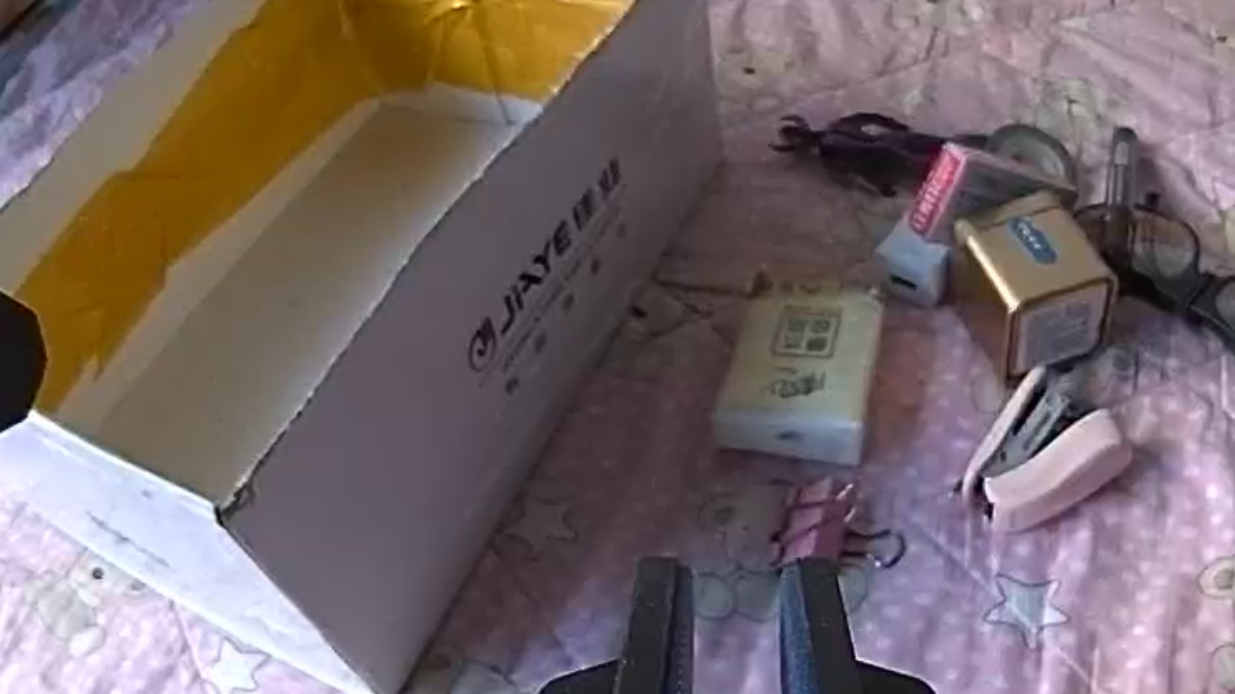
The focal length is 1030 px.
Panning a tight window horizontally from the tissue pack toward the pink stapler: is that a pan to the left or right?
right
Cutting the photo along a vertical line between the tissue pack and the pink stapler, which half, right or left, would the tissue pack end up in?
left
